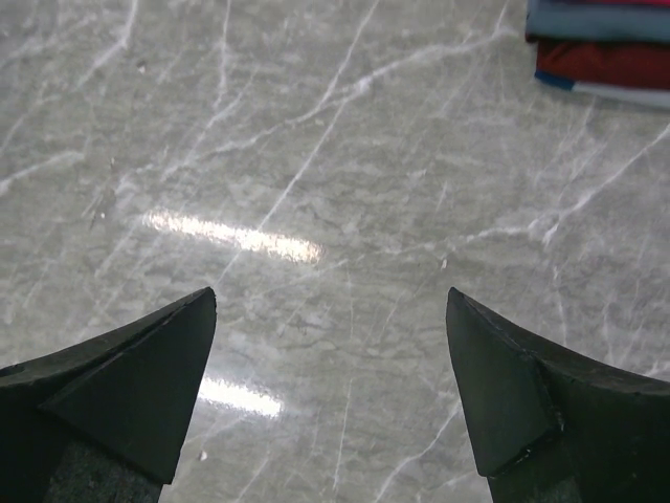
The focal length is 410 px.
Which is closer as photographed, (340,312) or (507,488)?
(507,488)

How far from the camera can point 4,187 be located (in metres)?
0.421

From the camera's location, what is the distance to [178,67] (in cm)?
42.0

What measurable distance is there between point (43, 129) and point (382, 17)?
369 mm

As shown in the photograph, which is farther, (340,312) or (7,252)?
(7,252)

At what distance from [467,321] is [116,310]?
0.361 m

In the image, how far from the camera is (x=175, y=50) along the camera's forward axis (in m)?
0.424

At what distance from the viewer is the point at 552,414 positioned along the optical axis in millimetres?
73

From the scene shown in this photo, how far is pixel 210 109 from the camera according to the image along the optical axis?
40.7 cm

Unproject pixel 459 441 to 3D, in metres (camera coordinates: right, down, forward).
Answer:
(0.093, 0.154, 0.327)

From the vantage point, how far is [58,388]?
0.070 meters

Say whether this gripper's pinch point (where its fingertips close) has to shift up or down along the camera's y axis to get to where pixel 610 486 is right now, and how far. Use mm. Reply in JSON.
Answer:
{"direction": "down", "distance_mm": 17}

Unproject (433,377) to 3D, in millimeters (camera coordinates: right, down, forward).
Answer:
(74, 105, 338)

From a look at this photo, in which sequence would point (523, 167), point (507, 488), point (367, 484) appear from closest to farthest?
point (507, 488), point (367, 484), point (523, 167)

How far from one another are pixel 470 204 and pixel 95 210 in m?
0.358

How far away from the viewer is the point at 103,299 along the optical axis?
38.6 centimetres

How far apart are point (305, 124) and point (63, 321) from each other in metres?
0.296

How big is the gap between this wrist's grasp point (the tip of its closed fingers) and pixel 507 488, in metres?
0.079

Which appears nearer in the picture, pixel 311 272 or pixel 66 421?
pixel 66 421

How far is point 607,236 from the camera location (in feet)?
1.116

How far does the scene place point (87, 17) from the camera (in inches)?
17.53

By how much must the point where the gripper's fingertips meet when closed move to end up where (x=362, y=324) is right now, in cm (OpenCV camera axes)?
(2.2, 4.5, 20.3)

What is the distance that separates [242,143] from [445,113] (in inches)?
7.60

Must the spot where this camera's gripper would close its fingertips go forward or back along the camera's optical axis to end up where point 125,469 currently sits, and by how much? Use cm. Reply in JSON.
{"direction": "back", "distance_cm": 5.9}

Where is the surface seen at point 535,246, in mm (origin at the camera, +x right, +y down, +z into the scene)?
(162, -2, 346)

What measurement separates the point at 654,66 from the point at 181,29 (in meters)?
0.433

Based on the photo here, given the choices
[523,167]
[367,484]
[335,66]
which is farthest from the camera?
[335,66]
